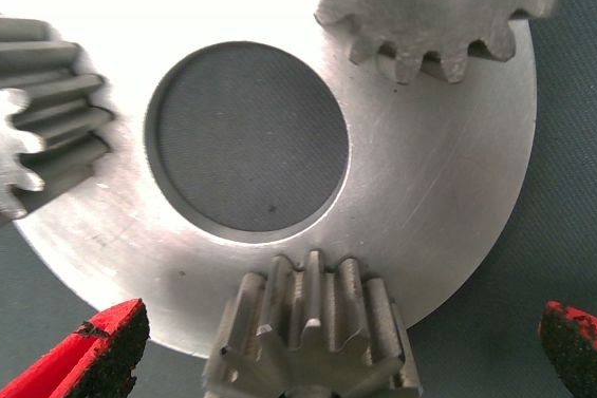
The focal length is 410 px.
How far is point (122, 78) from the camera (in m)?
0.094
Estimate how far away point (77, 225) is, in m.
0.110
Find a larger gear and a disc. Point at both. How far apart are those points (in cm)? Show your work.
Larger gear: pixel (313, 367), depth ≈ 8.5 cm
Disc: pixel (432, 192), depth ≈ 10.4 cm
Gap in the image plane ≈ 4.9 cm
Depth gap = 10.4 - 8.5 = 1.9 cm
Distance = sqrt(gap in the image plane^2 + depth gap^2) = sqrt(4.9^2 + 1.9^2) = 5.3 cm
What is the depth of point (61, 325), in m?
0.134
